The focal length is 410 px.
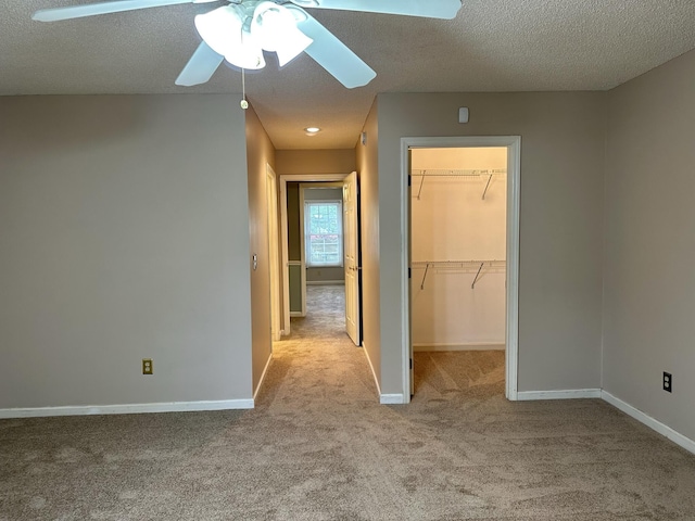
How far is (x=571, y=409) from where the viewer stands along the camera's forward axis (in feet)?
9.60

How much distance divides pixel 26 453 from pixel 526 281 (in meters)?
3.43

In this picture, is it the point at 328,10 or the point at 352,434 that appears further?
the point at 352,434

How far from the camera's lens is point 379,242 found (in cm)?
303

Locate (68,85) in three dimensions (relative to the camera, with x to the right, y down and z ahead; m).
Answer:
(-1.82, -1.15, 2.70)

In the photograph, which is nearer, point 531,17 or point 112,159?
point 531,17

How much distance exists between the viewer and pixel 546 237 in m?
3.05

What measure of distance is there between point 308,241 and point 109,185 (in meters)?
7.29

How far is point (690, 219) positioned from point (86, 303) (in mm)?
3897

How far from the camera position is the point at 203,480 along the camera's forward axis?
214cm

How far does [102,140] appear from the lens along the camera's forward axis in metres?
2.91

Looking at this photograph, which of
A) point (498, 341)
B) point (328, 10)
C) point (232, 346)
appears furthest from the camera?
point (498, 341)

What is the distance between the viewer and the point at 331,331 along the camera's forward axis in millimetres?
5477

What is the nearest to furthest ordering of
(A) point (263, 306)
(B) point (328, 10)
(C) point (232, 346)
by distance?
(B) point (328, 10)
(C) point (232, 346)
(A) point (263, 306)

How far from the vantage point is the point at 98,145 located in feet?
9.53

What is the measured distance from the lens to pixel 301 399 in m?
3.17

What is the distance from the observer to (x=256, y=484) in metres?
2.10

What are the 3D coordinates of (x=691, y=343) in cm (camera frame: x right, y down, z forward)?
(196, 47, 236)

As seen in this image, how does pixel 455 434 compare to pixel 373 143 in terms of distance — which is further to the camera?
pixel 373 143

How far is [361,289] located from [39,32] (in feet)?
10.9

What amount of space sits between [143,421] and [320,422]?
123 centimetres

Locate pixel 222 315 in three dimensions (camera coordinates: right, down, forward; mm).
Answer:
(-918, 402, 3027)

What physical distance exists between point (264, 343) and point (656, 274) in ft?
9.90
